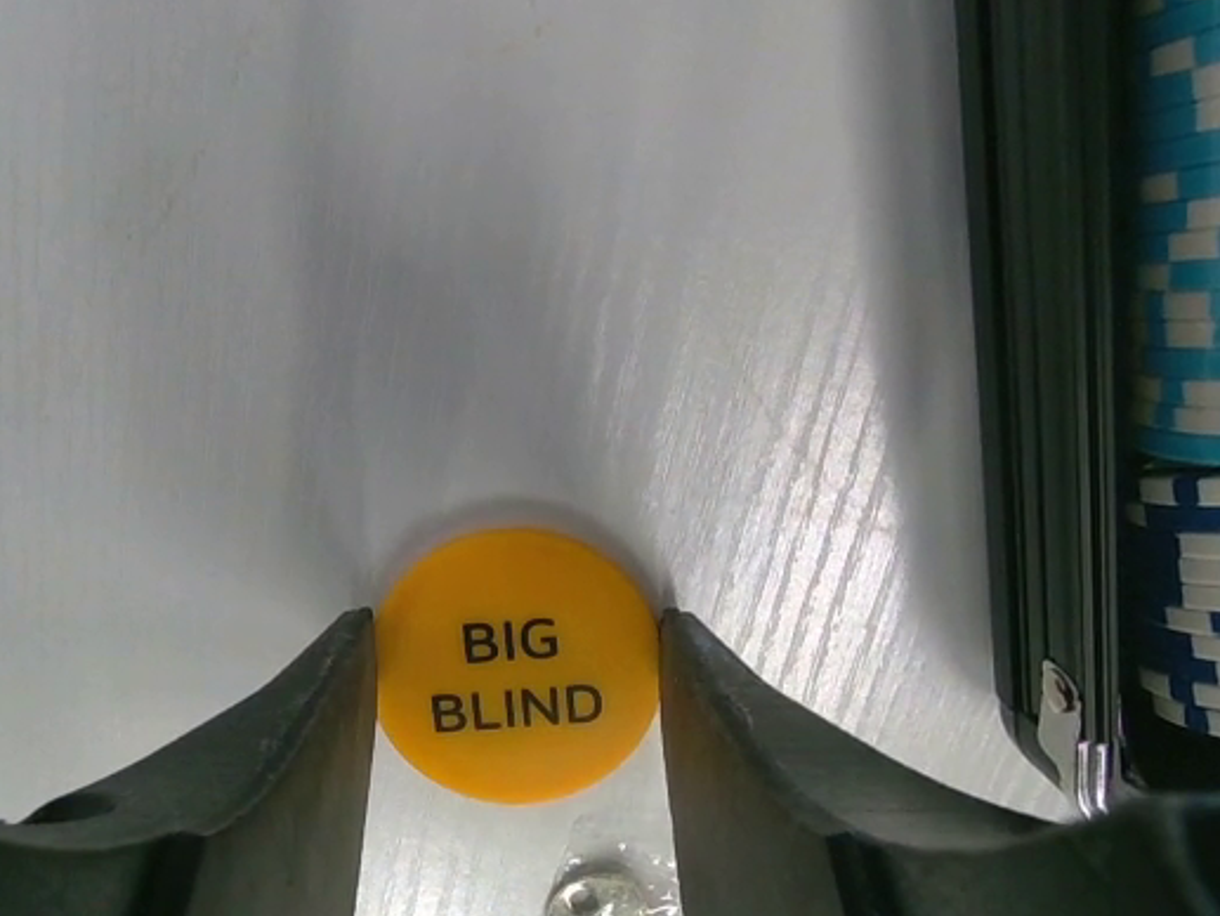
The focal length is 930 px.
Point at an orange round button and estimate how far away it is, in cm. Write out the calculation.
Pixel: (517, 640)
Edge pixels: (516, 530), (516, 801)
Span in the image = 801 - 530 = 271 px
Actual span: about 4.6 cm
Distance from the camera = focal length * actual span / span in the image = 930 * 4.6 / 271 = 15.8 cm
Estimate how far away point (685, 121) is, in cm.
12.9
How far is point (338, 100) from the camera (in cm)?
12.8
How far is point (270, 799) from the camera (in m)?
0.080
